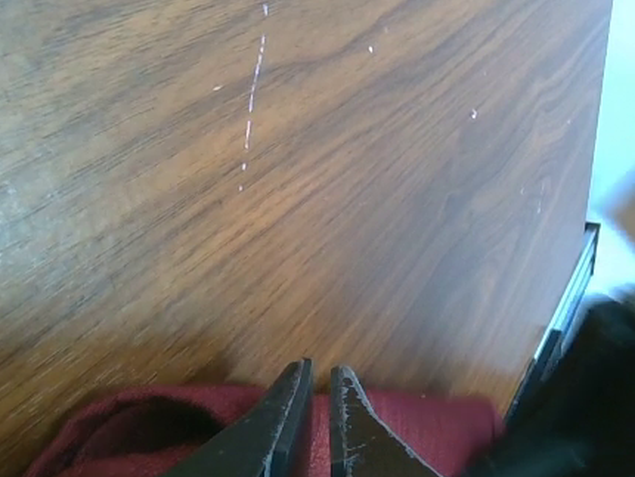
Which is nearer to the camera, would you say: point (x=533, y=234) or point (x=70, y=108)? point (x=70, y=108)
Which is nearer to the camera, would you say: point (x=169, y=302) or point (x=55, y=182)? point (x=55, y=182)
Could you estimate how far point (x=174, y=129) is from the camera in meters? ~0.125 metres
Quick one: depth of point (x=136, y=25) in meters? ~0.114 metres
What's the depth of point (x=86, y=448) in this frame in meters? ~0.117 metres
